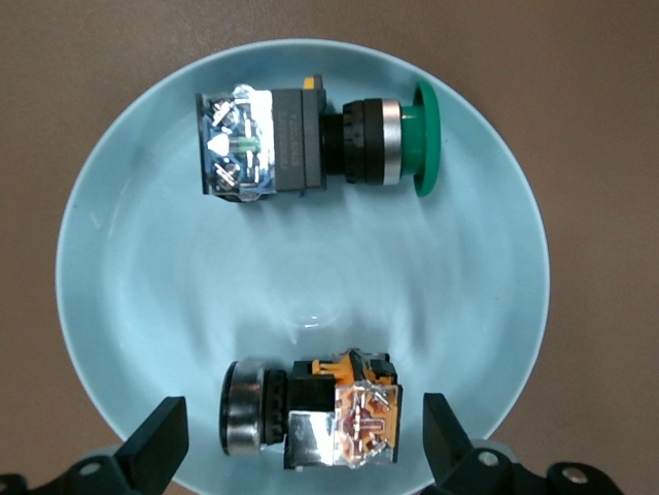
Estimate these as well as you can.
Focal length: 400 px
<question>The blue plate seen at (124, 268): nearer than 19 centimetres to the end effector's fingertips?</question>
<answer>Yes.</answer>
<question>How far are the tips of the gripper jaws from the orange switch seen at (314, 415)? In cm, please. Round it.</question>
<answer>Roughly 2 centimetres.</answer>
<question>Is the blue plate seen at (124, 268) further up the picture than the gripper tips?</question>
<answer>Yes.</answer>
